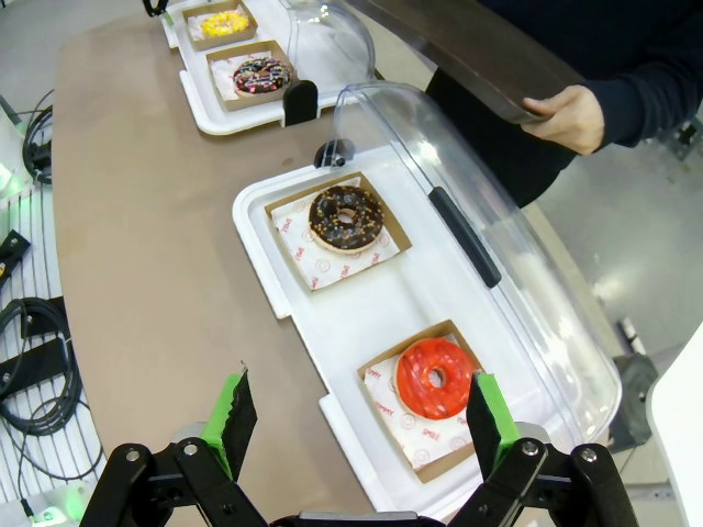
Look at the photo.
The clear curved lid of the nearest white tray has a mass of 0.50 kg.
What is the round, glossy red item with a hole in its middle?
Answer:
It is a donut with red icing.
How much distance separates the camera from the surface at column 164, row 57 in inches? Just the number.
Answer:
24
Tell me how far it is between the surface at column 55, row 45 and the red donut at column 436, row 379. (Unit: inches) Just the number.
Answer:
79
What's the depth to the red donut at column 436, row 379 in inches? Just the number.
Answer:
17
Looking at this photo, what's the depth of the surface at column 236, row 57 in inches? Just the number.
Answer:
24
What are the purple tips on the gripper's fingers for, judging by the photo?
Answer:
The tips are green and black, not purple.
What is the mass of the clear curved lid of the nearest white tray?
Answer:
The lid has a mass of 0.50 kg.
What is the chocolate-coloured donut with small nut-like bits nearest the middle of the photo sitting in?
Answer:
It is sitting in a small open cardboard box lined with printed paper.
